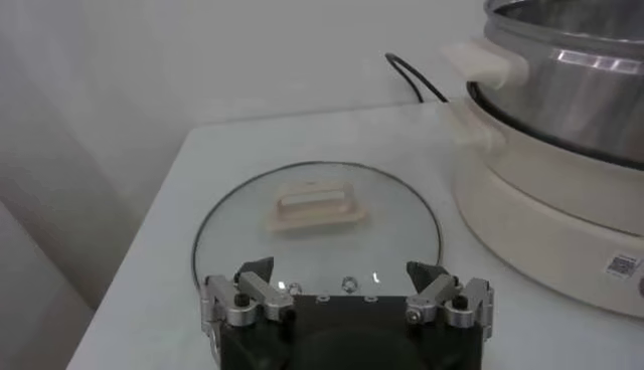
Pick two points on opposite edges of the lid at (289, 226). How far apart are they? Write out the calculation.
Actual span ≈ 27.4 cm
Edge pixels: (205, 223), (439, 233)
Apparent span = √((439 − 205)² + (233 − 223)²) = 234 px
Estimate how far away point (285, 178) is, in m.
0.46
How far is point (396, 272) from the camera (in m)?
0.33
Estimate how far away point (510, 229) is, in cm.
30.2
